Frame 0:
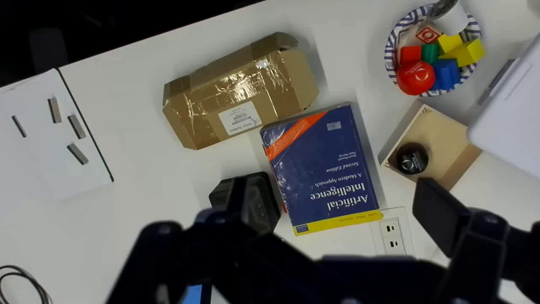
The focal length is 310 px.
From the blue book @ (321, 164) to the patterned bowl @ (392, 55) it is 23 centimeters.
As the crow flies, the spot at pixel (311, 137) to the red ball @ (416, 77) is 21 centimeters.
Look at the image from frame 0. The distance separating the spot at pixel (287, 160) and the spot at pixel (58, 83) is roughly 54 centimeters.
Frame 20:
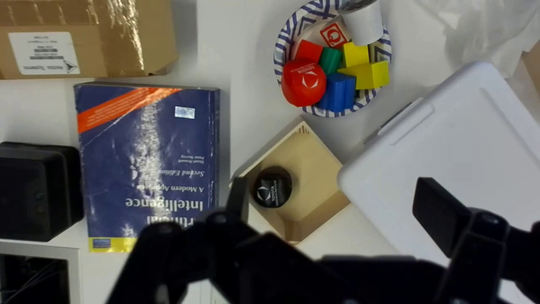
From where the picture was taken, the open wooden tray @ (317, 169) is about 46 centimeters away.
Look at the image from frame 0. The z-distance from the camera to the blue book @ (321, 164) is 61 centimeters.
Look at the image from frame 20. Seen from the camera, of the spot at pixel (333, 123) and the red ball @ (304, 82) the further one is the spot at pixel (333, 123).
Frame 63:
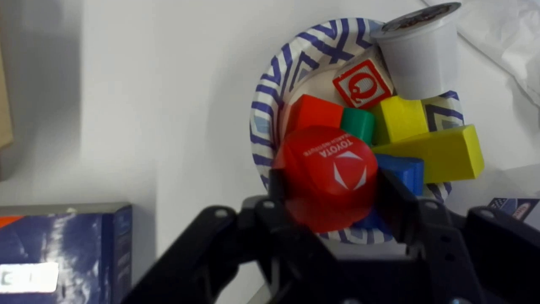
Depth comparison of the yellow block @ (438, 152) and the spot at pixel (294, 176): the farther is the yellow block @ (438, 152).
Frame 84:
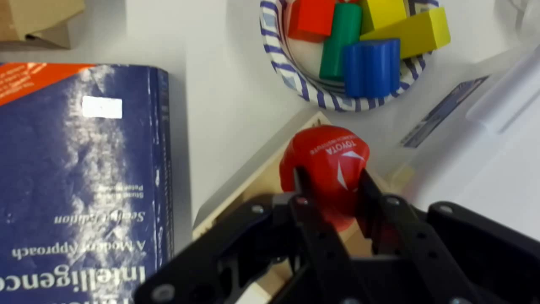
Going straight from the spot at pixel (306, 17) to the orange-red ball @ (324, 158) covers 15 centimeters.
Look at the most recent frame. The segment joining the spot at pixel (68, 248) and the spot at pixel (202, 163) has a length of 12 centimeters.
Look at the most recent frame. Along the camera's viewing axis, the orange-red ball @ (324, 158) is 16 centimeters out.
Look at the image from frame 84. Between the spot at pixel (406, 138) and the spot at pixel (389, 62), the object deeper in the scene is the spot at pixel (406, 138).
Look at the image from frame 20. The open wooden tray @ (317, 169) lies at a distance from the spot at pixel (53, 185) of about 36 centimeters.
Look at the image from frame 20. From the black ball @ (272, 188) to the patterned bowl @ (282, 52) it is 18 centimeters.
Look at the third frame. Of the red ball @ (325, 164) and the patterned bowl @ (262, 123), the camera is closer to the red ball.
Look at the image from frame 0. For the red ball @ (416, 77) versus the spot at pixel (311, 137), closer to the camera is the red ball @ (416, 77).
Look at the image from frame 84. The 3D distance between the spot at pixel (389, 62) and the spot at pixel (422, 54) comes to 4 centimeters.
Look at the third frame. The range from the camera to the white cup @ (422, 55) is 18 centimeters.
